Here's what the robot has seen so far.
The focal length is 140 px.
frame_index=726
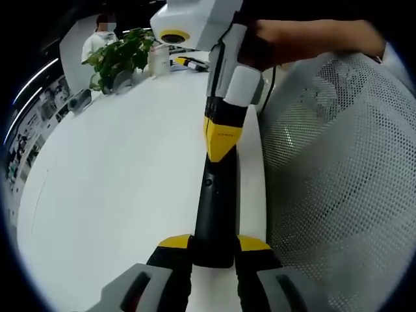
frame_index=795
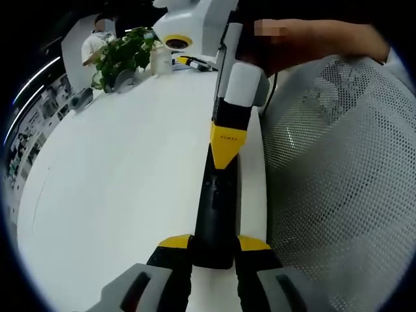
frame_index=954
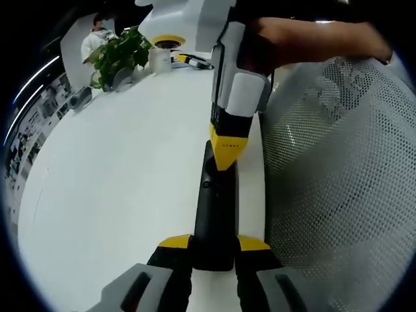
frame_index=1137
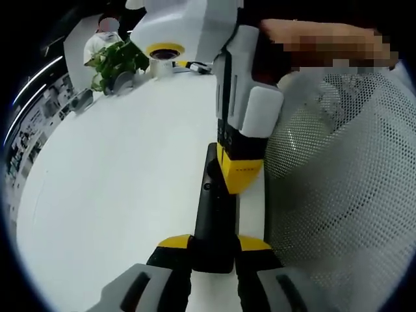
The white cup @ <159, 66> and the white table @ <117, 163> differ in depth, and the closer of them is the white table.
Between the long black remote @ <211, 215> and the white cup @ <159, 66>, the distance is 56.2 centimetres.
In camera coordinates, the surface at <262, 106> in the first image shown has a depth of 22.9 centimetres.
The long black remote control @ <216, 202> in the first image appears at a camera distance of 12.9 centimetres.
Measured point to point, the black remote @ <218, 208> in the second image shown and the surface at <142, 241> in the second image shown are 9.2 centimetres apart.
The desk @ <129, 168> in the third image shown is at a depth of 17.2 centimetres.
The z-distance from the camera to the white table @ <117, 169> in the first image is 17.3 centimetres.
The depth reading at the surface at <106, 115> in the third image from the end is 27.9 centimetres.
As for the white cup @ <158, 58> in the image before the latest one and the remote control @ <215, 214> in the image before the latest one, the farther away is the white cup.
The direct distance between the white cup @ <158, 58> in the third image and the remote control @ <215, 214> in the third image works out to 57.4 centimetres.
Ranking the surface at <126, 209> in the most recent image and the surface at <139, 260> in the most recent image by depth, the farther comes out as the surface at <126, 209> in the most recent image.
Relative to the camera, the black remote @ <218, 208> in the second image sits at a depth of 12.3 centimetres.
